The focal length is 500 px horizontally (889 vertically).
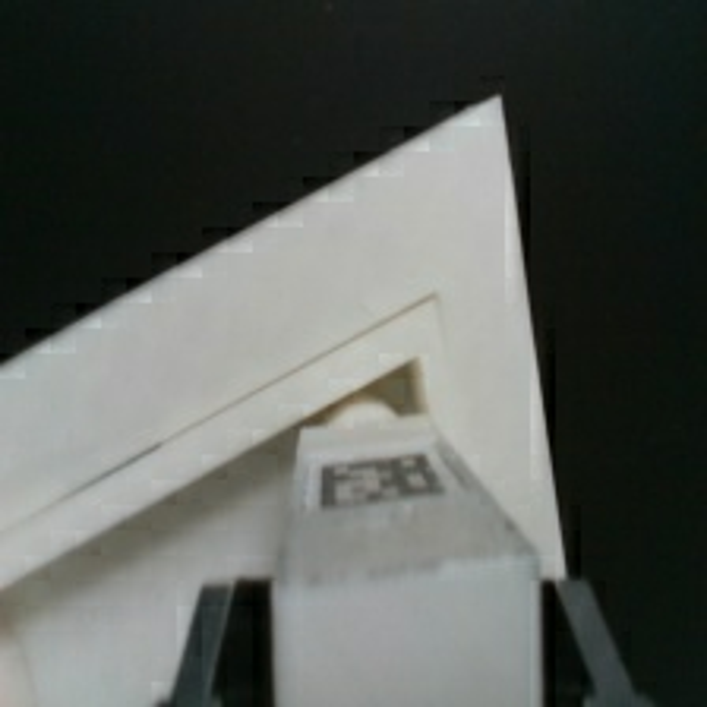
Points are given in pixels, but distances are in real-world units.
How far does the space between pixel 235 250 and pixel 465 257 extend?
0.05 meters

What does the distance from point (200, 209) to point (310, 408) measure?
0.160ft

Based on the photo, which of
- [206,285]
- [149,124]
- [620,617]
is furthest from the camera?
[620,617]

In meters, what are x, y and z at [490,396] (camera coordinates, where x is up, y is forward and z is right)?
(-0.007, 0.120, 0.032)

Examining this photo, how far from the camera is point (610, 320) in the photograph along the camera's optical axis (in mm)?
148

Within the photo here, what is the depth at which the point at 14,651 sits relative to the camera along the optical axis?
14.8 centimetres

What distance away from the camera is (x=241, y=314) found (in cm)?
11.5

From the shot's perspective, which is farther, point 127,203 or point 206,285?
point 127,203

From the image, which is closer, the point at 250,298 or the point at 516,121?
the point at 250,298

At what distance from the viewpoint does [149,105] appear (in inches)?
5.32

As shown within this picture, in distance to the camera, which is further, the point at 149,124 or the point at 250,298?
the point at 149,124

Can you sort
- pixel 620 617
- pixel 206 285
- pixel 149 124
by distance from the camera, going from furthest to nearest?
pixel 620 617 > pixel 149 124 > pixel 206 285

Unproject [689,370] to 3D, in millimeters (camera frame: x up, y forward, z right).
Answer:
(-4, 151, 100)

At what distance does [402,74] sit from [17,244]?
0.359 feet

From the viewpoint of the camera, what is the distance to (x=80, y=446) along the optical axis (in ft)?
0.39

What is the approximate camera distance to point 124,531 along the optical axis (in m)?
0.15

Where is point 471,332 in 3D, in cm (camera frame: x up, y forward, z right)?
(0.2, 11.8, 2.7)

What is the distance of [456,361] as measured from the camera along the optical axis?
11.9 centimetres

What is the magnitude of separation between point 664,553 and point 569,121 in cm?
8.3

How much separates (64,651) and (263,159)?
102 mm

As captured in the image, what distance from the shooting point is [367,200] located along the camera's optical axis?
0.11 meters

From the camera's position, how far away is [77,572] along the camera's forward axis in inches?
5.81
